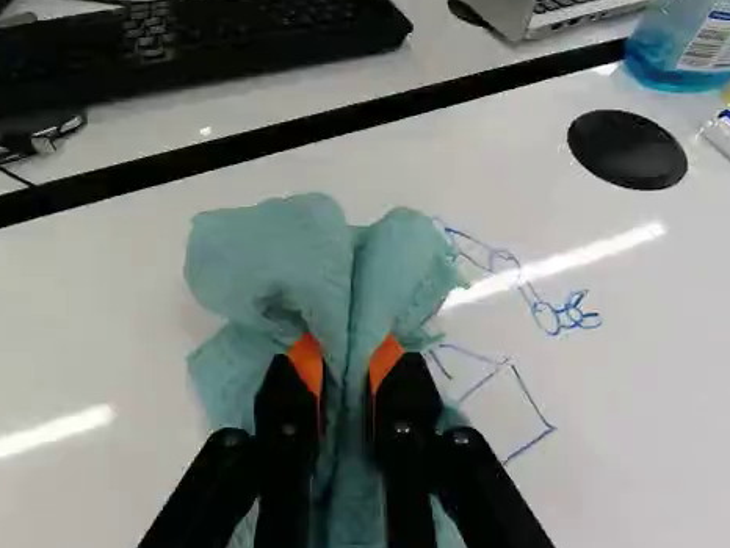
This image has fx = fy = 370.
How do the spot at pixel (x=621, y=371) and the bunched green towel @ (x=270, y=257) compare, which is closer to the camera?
bunched green towel @ (x=270, y=257)
